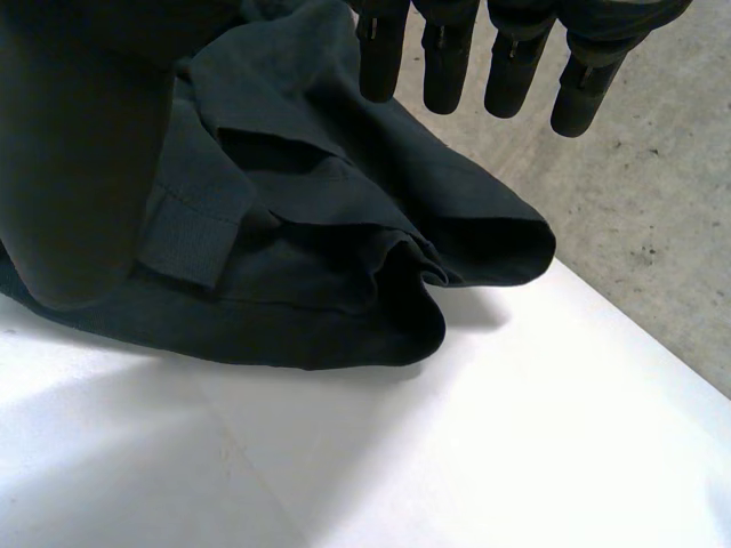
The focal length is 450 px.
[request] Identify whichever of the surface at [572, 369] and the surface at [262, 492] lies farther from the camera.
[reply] the surface at [572, 369]
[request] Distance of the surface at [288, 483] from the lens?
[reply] ~0.144 m
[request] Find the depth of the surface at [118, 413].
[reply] ~0.136 m
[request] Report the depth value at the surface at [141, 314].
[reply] ~0.163 m
